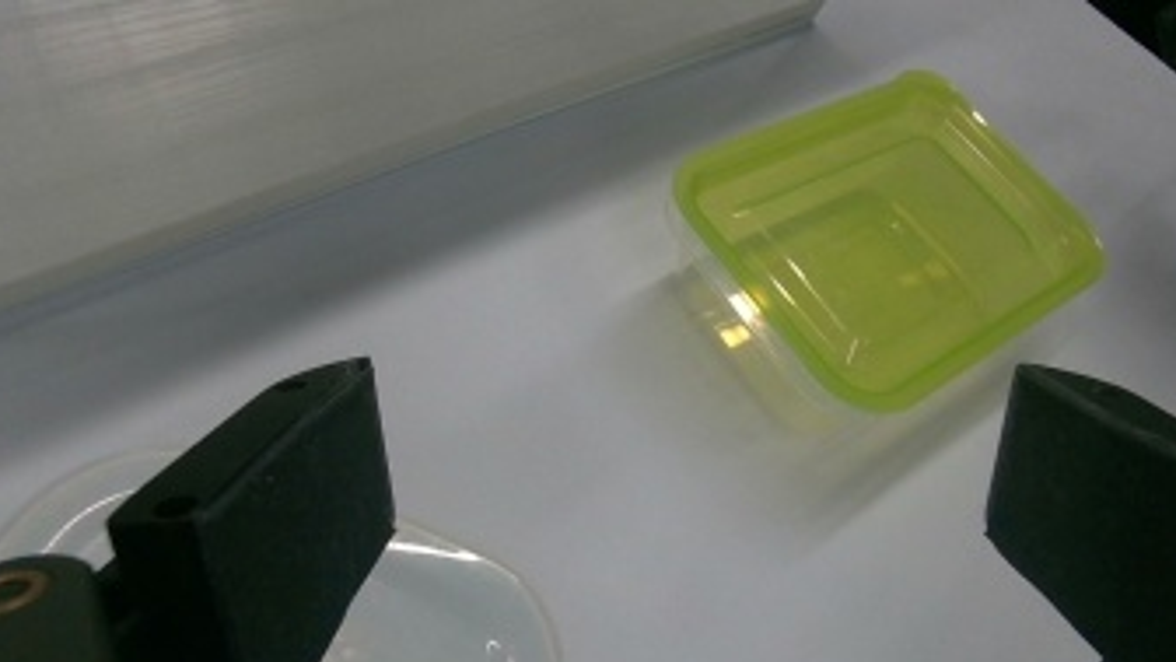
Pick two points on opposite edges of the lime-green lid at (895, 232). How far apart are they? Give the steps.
Real size ~ 10.9 cm
Edges: (805, 117), (989, 351)
Size in pixels = sqrt((989 - 805)**2 + (351 - 117)**2) = 298 px
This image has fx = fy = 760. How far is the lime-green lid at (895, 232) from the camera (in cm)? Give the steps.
Distance = focal length * real size / size in pixels = 760 * 10.9 / 298 = 27.8 cm
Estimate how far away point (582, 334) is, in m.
0.27
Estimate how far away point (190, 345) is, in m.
0.23
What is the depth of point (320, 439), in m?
0.08
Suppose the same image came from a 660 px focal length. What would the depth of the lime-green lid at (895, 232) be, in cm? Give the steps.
Distance = focal length * real size / size in pixels = 660 * 10.9 / 298 = 24.1 cm
